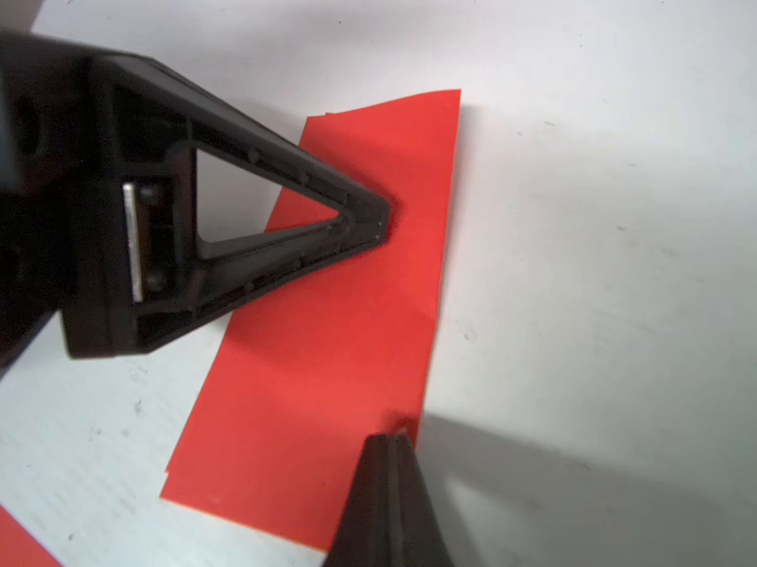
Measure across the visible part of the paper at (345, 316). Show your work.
Physical span ≈ 15.6 cm
Opposite edges: (260, 529), (436, 92)
Span in the image = √((436 − 260)² + (529 − 92)²) = 471 px
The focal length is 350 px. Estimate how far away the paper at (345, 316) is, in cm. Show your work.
Depth = focal length × physical span / span in the image = 350 × 15.6 / 471 = 11.6 cm
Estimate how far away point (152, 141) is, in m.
0.08
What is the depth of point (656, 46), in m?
0.15
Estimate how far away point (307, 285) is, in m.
0.12
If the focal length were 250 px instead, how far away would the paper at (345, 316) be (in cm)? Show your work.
Depth = focal length × physical span / span in the image = 250 × 15.6 / 471 = 8.3 cm
